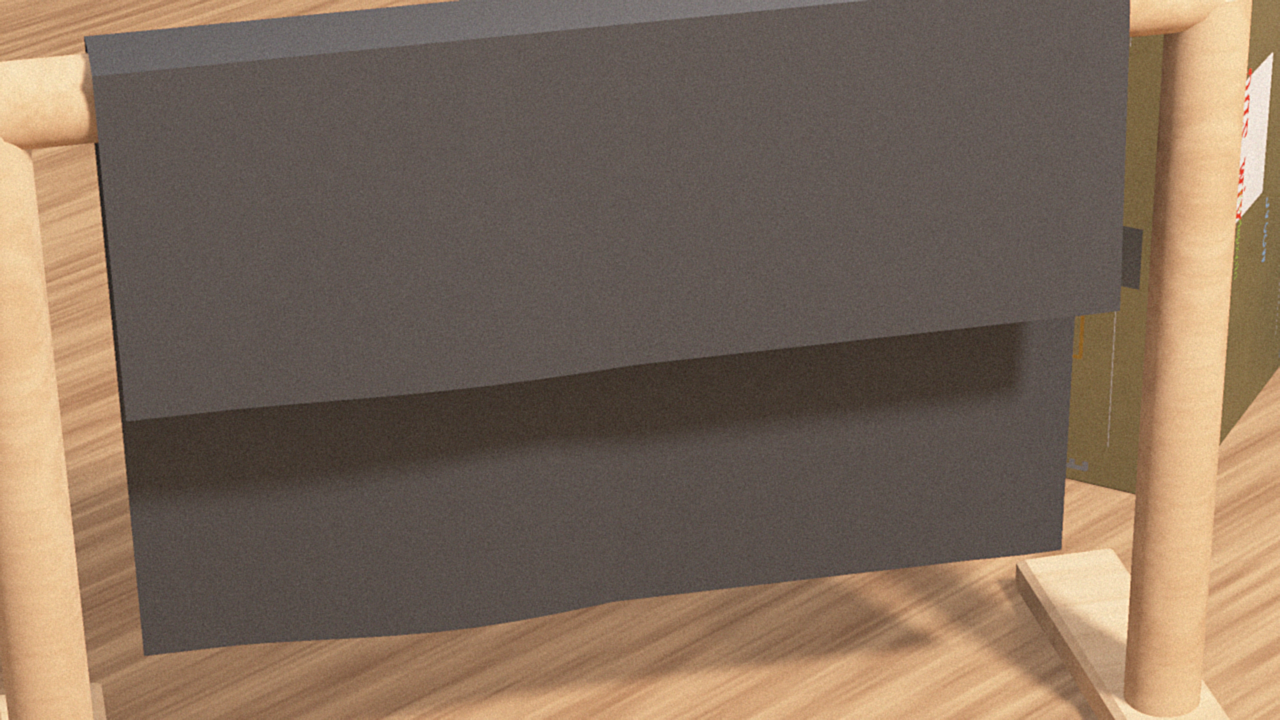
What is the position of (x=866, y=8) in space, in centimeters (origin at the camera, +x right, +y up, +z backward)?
(5.3, 8.3, -78.2)

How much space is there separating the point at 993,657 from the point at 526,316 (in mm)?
223

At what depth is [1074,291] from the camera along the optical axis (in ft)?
2.706

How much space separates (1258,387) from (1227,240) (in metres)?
0.255

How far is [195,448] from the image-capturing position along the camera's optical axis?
83.1cm

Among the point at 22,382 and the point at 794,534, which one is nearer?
the point at 22,382

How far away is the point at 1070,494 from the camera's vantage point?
1.032m

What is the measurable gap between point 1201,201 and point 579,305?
160 mm

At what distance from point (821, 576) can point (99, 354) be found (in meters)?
0.338

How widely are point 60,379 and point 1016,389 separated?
37.7cm

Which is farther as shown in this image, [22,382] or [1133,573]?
[1133,573]

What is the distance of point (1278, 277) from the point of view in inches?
42.46

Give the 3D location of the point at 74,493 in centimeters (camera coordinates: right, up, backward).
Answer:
(-17.7, -4.2, -104.2)

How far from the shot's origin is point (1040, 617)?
3.148 feet

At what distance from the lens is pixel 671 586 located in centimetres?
88.0

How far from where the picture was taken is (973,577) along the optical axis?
3.245 feet

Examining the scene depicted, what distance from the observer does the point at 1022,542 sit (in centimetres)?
89.5

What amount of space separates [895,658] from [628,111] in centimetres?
23.6

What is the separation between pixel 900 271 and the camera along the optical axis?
81.2 centimetres

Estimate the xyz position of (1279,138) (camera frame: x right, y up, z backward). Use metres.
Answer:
(0.201, 0.070, -1.045)
